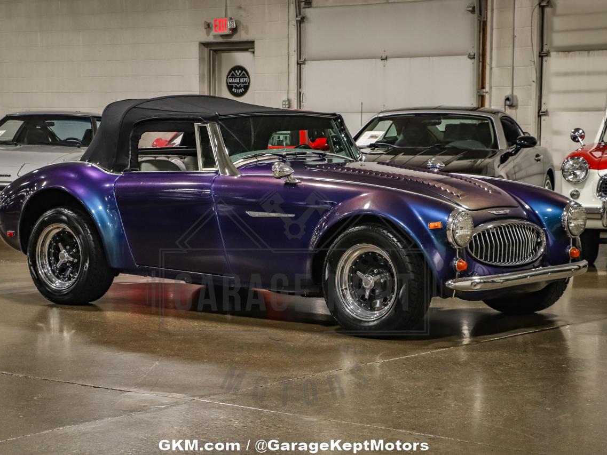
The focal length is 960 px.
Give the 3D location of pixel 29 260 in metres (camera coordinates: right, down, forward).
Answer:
(-2.06, 0.25, 7.21)

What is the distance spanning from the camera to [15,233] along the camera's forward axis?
7.32 m

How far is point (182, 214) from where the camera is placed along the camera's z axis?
6477 mm

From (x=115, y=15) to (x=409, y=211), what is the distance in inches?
582

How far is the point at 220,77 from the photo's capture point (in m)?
18.8

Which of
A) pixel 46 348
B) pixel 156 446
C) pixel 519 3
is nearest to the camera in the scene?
pixel 156 446

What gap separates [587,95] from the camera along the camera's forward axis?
15308mm

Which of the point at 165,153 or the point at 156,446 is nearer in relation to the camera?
the point at 156,446

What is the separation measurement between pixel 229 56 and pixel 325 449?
15.6 m

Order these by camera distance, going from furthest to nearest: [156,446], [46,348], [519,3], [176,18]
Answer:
[176,18]
[519,3]
[46,348]
[156,446]

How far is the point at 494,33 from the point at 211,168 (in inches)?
414

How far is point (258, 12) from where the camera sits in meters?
18.0

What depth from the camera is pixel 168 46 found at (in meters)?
18.8

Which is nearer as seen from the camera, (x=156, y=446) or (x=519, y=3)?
(x=156, y=446)

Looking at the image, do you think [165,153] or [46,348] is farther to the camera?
[165,153]

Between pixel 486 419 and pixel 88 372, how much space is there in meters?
2.11

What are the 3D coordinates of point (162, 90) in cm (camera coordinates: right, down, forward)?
(-278, -269, 1891)

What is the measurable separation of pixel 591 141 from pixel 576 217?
956 cm

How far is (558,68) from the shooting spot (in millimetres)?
15468

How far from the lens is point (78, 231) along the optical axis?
688cm

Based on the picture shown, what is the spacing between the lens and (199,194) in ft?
21.1

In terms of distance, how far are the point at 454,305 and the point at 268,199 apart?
6.21ft

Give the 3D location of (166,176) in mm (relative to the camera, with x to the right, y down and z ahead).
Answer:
(-948, -354, 6628)
